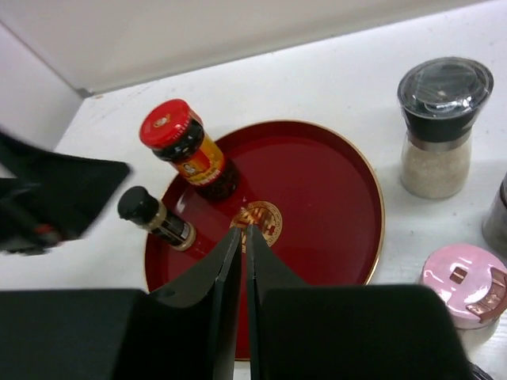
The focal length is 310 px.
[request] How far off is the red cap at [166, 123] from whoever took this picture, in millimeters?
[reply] Approximately 334 mm.
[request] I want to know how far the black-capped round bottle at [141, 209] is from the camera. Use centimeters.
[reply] Depth: 33.3 cm.
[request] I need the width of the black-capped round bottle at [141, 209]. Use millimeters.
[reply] Around 34 mm, I'd say.
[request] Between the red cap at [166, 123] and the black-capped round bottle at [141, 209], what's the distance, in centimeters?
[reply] They're about 9.7 cm apart.
